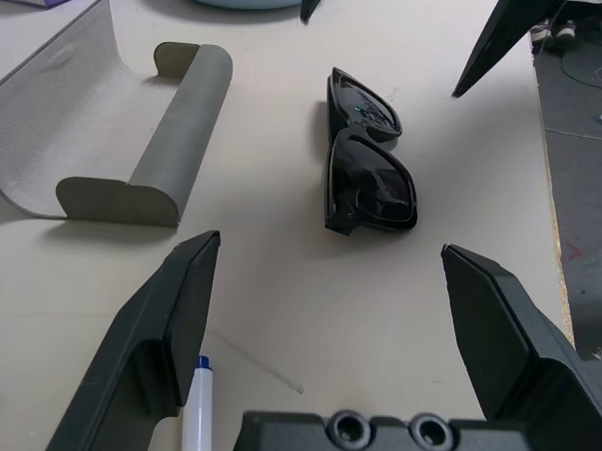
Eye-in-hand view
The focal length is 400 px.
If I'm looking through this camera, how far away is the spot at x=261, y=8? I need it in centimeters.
40.2 centimeters
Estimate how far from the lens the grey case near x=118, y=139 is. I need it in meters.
0.248 meters
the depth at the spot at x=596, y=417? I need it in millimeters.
68 millimeters
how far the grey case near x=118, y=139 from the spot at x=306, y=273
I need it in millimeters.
153 millimeters
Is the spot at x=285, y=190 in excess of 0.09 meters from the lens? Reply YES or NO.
YES
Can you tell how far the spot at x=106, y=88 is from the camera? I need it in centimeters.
27.6 centimeters
